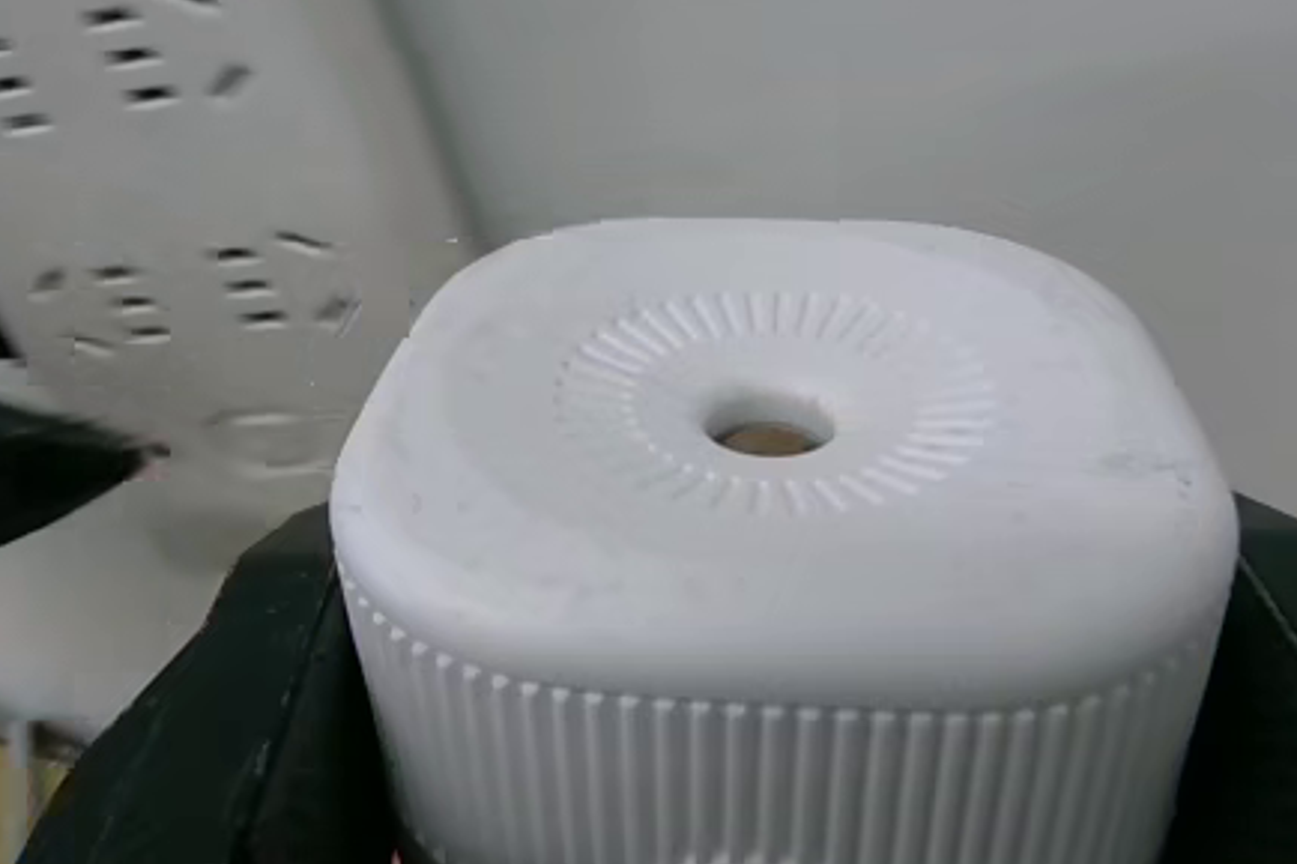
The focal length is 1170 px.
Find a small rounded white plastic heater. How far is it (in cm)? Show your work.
Pixel: (784, 551)
Edges: (363, 662), (1208, 662)
Size in pixels = 1208 - 363 = 845 px
Physical size: about 5.0 cm
Depth = focal length * physical size / size in pixels = 1170 * 5.0 / 845 = 6.9 cm
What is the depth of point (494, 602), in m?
0.063
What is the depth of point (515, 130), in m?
0.206
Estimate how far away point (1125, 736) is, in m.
0.065
